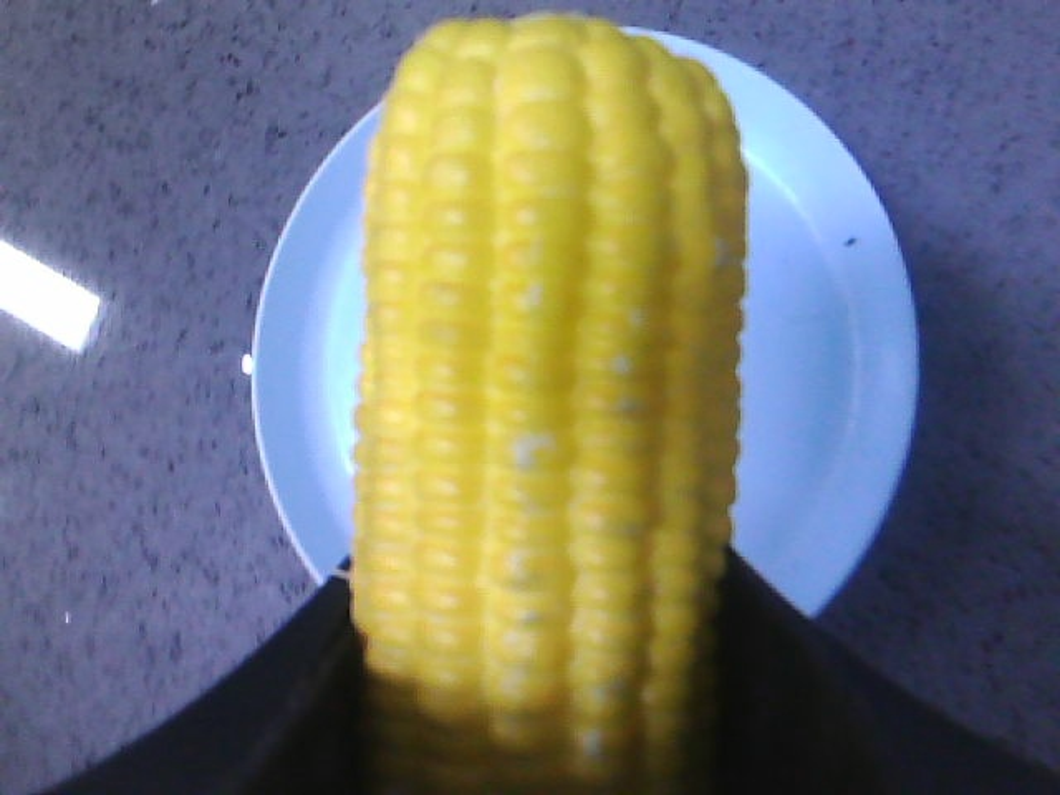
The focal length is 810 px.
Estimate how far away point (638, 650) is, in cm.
8.4
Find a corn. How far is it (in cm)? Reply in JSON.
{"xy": [557, 189], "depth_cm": 8.0}
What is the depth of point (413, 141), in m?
0.086
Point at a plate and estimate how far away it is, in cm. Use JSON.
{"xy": [830, 335], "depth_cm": 22.0}
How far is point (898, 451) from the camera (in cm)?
20.2
